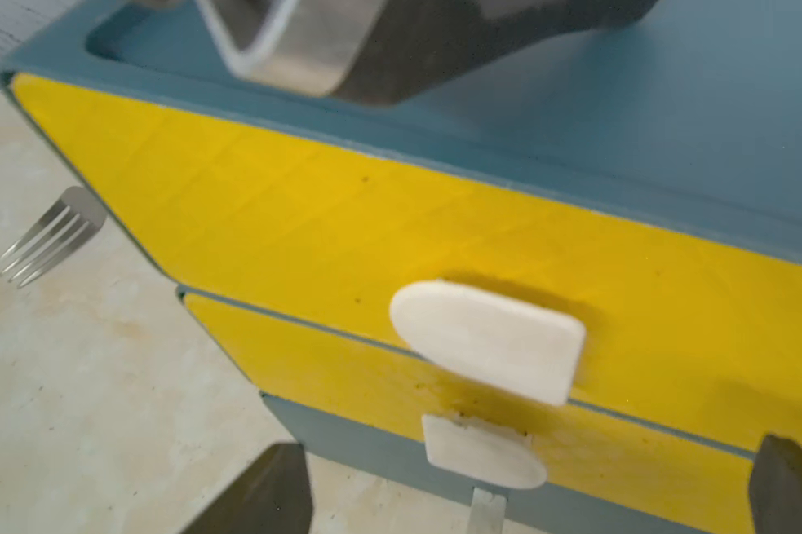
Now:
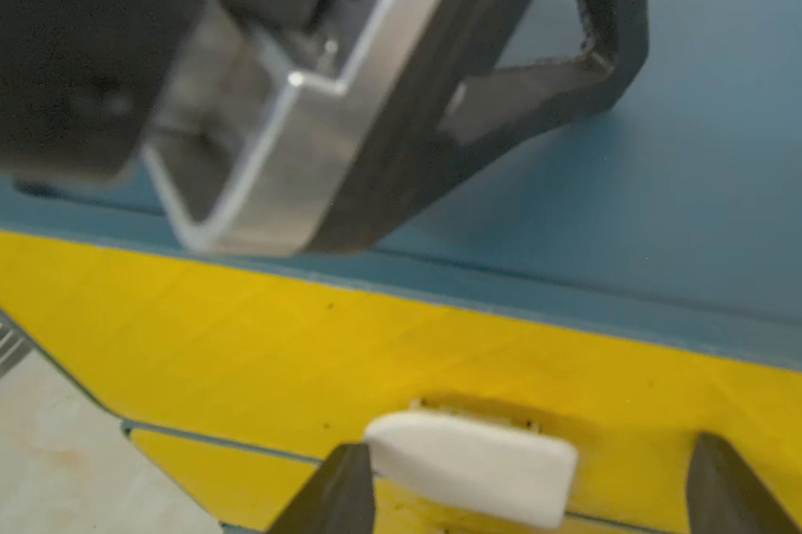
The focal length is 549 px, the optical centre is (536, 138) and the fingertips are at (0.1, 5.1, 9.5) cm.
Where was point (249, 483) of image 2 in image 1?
[286, 355]
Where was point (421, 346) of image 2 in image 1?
[446, 223]
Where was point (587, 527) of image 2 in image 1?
[591, 417]
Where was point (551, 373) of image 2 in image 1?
[566, 258]
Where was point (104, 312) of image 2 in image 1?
[165, 176]
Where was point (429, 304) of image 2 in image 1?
[454, 178]
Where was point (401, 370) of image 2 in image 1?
[427, 248]
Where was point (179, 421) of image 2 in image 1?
[228, 288]
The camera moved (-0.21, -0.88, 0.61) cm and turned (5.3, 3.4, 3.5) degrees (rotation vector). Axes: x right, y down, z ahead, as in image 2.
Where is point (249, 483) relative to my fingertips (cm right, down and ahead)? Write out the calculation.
Match in image 1: (286, 355)
Lens distortion: small, but non-square pixels can throw off triangulation
Estimated depth ≈ 14.3 cm
Right of the camera ≈ -7.5 cm
Down from the camera ≈ 8.4 cm
From the fingertips = (right, down, depth) − fingertips = (-7.5, 8.4, 14.3) − (0.1, 5.1, 9.5) = (-7.6, 3.3, 4.8) cm
Is that point where the fingertips would close? no
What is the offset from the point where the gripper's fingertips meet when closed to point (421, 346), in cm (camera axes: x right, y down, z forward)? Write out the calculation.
Match in image 1: (446, 223)
Lens distortion: small, but non-square pixels can throw off triangulation
Estimated depth ≈ 8.8 cm
Right of the camera ≈ -1.8 cm
Down from the camera ≈ 3.1 cm
From the fingertips = (right, down, depth) − fingertips = (-1.8, 3.1, 8.8) − (0.1, 5.1, 9.5) = (-1.9, -2.0, -0.7) cm
Is that point where the fingertips would close? no
